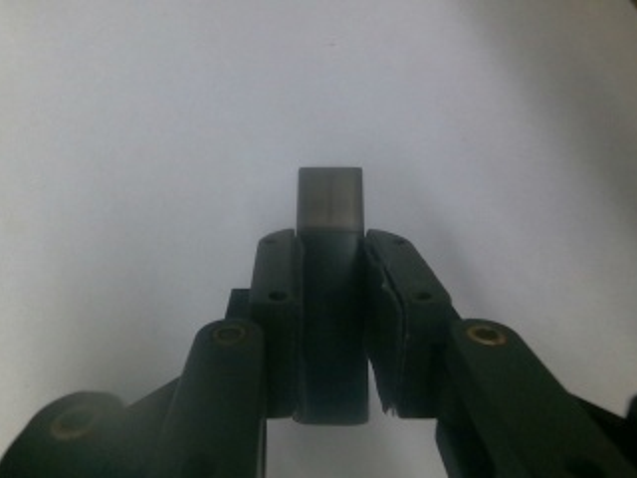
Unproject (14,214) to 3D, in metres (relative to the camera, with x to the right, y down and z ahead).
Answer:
(-0.118, -0.010, 0.160)

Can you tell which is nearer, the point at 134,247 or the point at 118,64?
the point at 134,247

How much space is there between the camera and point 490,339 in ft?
0.223

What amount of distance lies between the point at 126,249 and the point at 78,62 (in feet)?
0.296

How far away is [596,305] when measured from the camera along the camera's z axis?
0.149 meters

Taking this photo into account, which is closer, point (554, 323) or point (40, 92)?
point (554, 323)

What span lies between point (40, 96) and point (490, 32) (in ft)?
0.623

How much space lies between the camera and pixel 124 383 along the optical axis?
0.467 feet

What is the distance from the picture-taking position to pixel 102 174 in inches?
6.48

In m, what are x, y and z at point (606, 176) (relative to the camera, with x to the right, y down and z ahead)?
(0.104, -0.023, 0.162)

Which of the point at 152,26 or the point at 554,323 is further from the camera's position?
the point at 152,26

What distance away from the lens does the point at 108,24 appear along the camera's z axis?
186 mm

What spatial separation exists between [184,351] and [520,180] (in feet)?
0.442

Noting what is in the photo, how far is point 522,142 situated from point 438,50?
5.1 centimetres

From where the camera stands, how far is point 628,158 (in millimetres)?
164

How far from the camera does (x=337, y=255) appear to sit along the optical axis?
9.3 cm

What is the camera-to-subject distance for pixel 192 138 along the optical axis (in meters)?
0.169

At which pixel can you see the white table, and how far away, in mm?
[70, 150], 168 mm
